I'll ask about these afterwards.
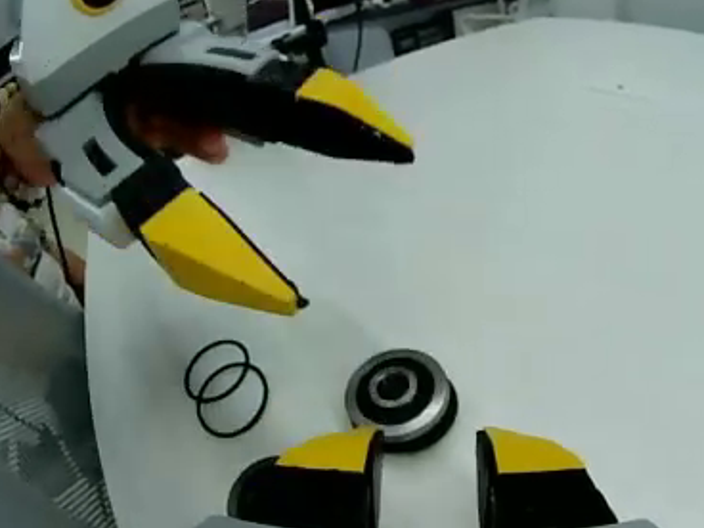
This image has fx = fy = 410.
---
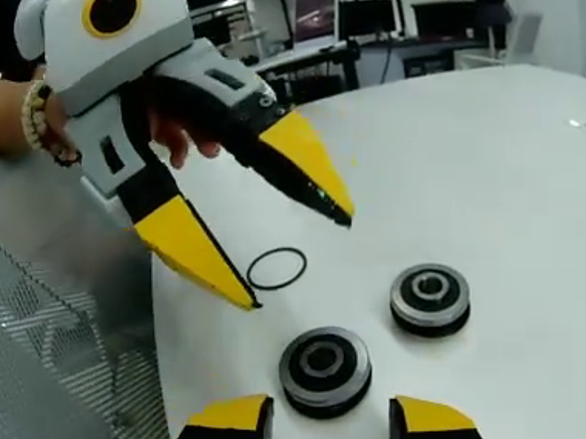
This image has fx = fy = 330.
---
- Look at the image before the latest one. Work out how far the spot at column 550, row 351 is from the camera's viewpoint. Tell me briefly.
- Somewhere near 6.3 in.
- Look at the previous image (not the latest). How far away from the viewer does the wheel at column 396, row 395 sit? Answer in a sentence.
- The depth is 5.9 in.
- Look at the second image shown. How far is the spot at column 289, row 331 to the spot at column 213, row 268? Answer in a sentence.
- My estimate is 3.7 in.
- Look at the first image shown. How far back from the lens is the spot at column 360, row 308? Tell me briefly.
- Roughly 8.7 in from the viewpoint.
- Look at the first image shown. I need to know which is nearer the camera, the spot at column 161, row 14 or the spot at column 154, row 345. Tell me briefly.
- Should be the spot at column 161, row 14.
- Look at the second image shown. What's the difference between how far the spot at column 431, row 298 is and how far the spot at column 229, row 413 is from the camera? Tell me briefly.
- 2.2 in, approximately.
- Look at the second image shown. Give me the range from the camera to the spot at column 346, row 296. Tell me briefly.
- 7.6 in, roughly.
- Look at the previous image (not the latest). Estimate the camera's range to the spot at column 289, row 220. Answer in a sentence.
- I'd say 12.6 in.
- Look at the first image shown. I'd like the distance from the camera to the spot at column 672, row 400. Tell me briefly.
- Close to 4.7 in.
